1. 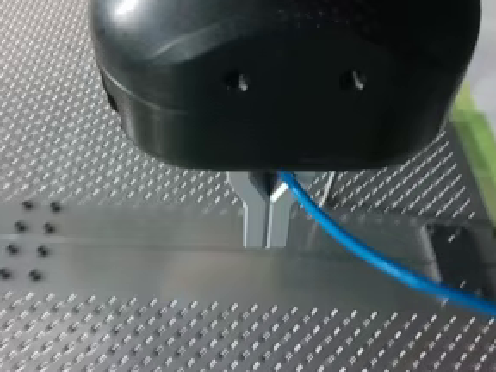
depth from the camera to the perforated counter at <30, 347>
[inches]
The depth is 18.3 inches.
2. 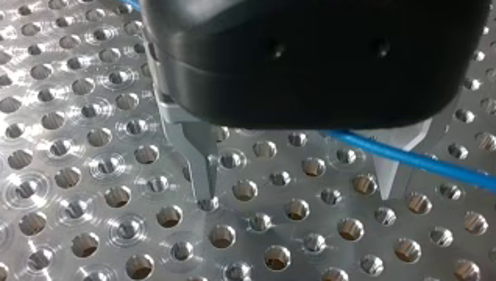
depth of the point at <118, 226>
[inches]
The point at <118, 226> sits about 6.4 inches away.
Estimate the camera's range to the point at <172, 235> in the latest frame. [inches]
I'd estimate 6.3 inches.
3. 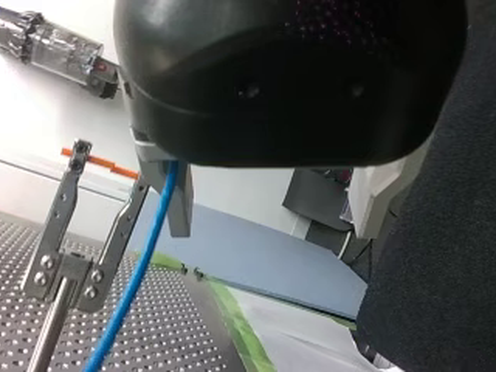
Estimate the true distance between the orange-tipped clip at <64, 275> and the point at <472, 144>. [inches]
My estimate is 31.0 inches.
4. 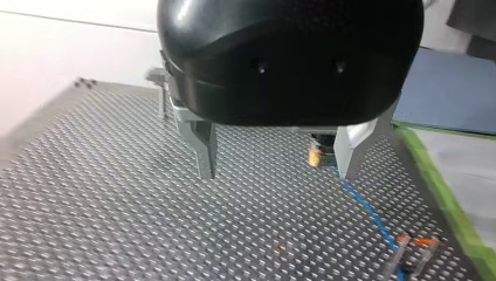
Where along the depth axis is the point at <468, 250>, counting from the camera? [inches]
Somewhere near 21.4 inches.
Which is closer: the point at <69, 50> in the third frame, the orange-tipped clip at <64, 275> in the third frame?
The orange-tipped clip at <64, 275> in the third frame.
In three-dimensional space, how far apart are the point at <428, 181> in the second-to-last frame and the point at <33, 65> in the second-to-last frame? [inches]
Estimated: 41.2 inches.
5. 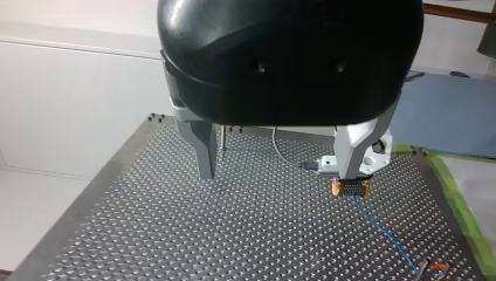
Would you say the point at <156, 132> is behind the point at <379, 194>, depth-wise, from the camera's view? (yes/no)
yes
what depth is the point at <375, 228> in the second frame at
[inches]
The point at <375, 228> in the second frame sits about 6.5 inches away.
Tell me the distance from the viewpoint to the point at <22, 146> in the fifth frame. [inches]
Depth: 71.5 inches.
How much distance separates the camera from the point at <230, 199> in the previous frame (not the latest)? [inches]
It's about 22.8 inches away.
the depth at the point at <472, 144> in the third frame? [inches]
The camera is 32.2 inches from the point at <472, 144> in the third frame.
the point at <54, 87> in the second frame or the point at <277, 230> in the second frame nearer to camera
The point at <277, 230> in the second frame sits closer.
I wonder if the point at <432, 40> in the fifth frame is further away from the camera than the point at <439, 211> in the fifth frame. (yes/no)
yes
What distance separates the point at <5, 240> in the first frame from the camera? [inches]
About 21.2 inches from the camera.
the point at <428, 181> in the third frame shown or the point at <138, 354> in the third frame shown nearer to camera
The point at <138, 354> in the third frame shown, it seems.
